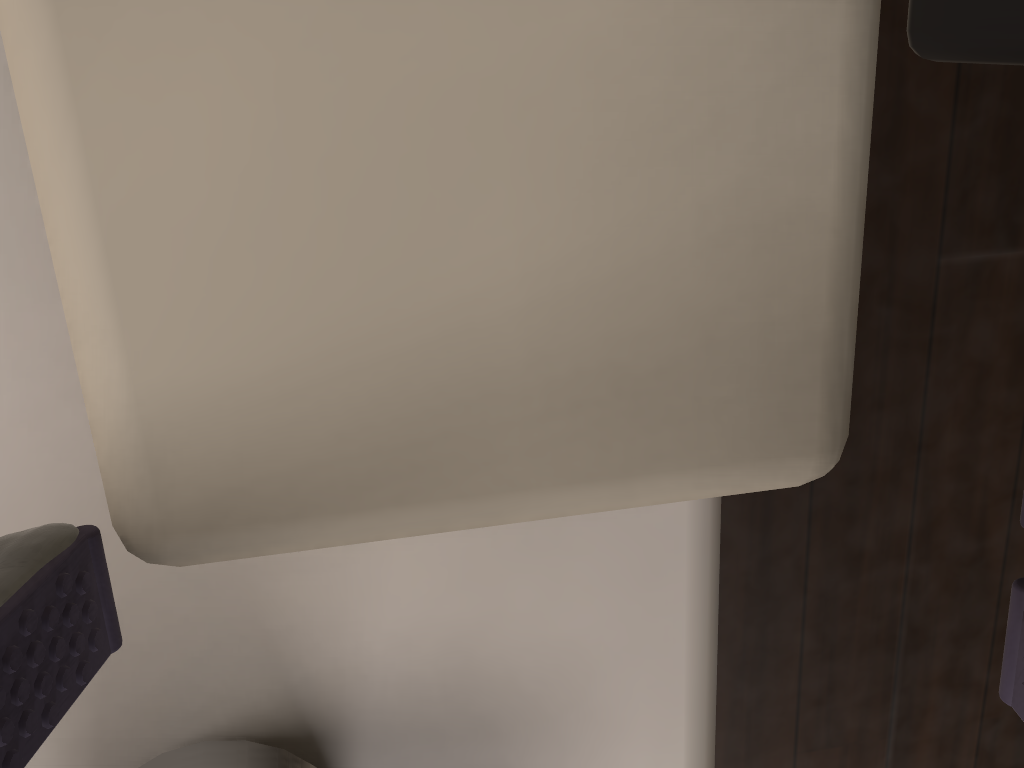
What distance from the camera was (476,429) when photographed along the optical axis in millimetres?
119

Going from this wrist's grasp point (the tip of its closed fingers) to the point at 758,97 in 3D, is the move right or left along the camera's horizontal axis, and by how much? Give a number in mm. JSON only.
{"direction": "right", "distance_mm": 23}

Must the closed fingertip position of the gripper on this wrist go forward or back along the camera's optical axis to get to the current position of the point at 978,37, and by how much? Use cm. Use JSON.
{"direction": "back", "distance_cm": 4.5}

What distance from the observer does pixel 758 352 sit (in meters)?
0.122

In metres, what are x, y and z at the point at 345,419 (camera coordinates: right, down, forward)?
(-0.020, 0.004, 0.115)

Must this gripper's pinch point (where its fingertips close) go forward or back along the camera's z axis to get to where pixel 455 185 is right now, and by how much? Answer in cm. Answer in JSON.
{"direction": "back", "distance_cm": 2.0}

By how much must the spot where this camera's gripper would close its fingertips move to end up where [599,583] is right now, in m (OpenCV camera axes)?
(0.013, 0.019, 0.081)

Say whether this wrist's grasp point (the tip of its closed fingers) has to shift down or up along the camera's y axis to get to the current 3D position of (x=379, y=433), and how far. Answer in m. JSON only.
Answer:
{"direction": "up", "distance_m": 0.018}

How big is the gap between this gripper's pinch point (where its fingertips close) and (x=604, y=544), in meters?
0.080

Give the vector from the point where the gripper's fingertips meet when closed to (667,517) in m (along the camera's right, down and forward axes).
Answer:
(0.028, 0.004, 0.079)

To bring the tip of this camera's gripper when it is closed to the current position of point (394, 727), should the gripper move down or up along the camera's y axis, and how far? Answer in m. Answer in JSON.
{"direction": "down", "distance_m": 0.052}

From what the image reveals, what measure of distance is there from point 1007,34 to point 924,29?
12mm

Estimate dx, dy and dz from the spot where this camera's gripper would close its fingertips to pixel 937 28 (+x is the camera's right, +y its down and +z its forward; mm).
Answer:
(33, -57, -40)

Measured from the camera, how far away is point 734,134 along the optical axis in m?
0.111

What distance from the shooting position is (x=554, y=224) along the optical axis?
112 millimetres

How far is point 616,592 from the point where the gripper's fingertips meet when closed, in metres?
0.087

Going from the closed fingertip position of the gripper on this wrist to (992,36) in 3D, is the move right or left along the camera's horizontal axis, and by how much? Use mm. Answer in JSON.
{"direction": "right", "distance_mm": 35}

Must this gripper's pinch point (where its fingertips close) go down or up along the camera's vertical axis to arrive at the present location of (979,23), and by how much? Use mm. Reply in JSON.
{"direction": "up", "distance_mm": 56}
